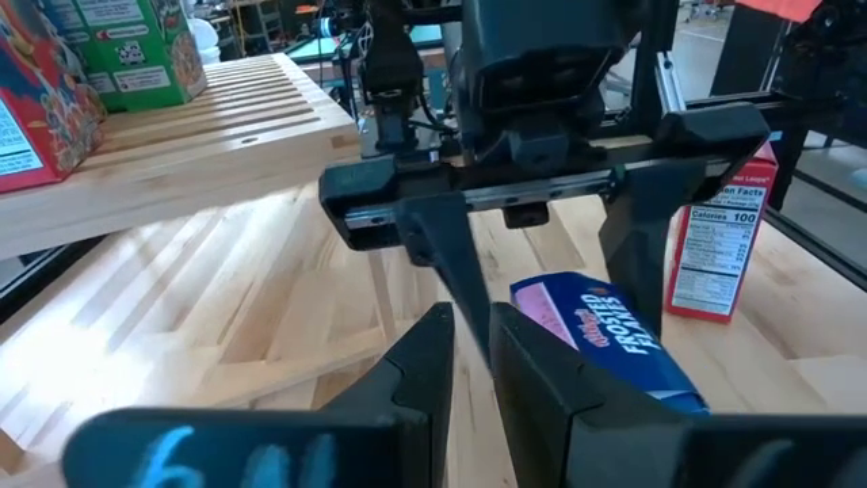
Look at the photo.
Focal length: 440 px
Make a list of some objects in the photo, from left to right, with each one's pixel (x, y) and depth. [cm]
1. red cereal box: [49, 118], 20.7 cm
2. green cereal box: [71, 27], 29.2 cm
3. green cereal box: [146, 49], 30.9 cm
4. wooden slatted shelf: [260, 126], 25.2 cm
5. blue cereal box: [589, 315], 15.1 cm

